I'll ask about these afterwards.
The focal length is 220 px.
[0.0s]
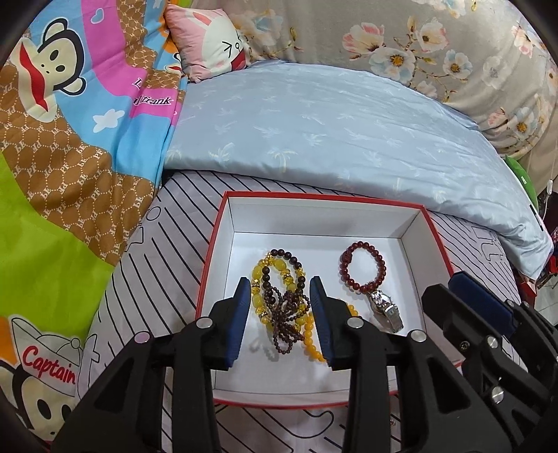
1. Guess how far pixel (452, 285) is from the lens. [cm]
10
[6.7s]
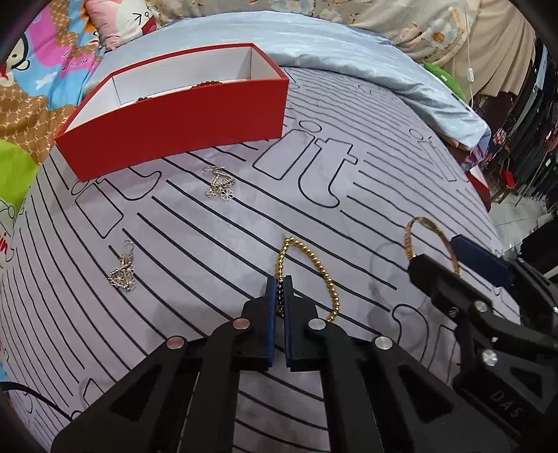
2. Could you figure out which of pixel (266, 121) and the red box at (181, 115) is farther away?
pixel (266, 121)
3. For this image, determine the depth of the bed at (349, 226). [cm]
16
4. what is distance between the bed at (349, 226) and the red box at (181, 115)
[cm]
16
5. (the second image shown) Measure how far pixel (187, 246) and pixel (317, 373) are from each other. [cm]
12
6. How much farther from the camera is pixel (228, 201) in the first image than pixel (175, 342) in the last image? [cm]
15
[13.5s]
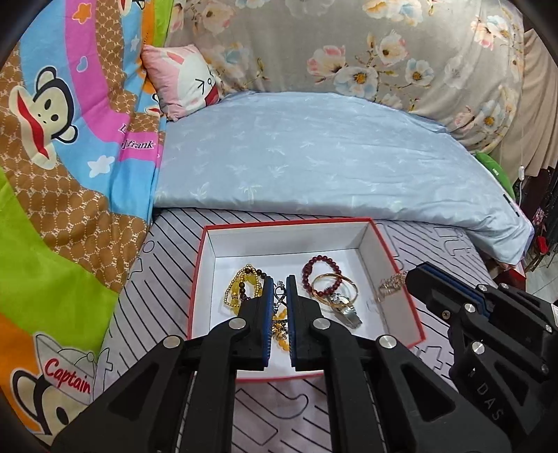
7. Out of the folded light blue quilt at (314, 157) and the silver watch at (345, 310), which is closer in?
silver watch
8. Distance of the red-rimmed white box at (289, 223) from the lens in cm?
27
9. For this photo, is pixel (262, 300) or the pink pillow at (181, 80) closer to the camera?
pixel (262, 300)
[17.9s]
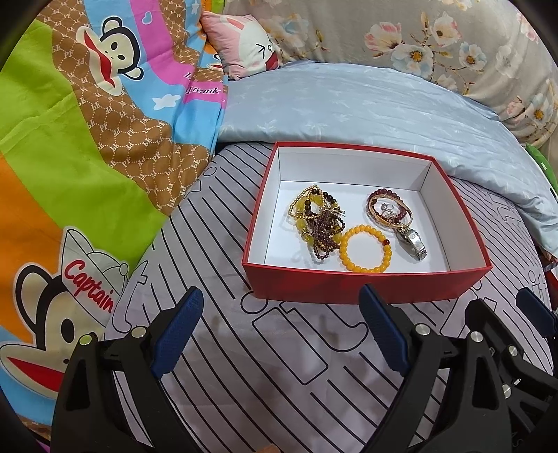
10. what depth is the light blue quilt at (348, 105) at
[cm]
43
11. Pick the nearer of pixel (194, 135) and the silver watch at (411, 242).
silver watch at (411, 242)
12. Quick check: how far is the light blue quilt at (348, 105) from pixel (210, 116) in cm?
31
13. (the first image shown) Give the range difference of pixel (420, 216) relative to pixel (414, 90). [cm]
-51
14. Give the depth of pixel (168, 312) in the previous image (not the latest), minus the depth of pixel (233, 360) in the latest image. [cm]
8
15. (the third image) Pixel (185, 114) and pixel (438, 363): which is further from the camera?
pixel (185, 114)
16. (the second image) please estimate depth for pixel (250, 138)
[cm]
19
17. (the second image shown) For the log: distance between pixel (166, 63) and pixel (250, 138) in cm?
21
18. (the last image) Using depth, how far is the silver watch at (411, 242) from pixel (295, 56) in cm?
106
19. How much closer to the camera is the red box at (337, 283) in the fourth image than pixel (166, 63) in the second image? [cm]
6
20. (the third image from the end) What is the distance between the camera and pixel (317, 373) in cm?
11
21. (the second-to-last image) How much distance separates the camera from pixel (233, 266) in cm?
30
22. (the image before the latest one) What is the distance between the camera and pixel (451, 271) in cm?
28
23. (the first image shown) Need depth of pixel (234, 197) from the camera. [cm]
21
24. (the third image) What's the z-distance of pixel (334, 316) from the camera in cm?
25
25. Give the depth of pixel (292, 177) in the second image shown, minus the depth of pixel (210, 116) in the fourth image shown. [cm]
-20
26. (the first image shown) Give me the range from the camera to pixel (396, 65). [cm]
66
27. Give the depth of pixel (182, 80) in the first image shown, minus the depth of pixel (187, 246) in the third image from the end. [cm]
37
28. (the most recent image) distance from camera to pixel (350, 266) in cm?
21
